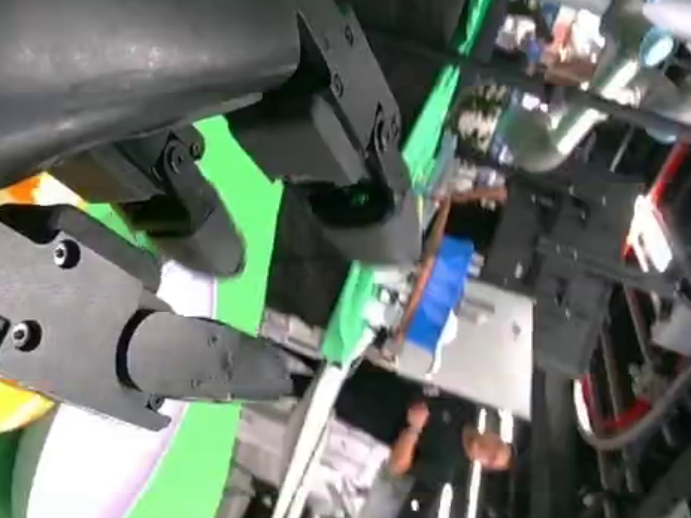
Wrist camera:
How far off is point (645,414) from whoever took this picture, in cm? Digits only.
509.9
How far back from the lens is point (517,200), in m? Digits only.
2.668
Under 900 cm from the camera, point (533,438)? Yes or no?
yes
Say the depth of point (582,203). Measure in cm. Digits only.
259.5
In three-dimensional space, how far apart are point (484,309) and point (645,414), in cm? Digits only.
404.8
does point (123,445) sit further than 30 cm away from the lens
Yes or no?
yes
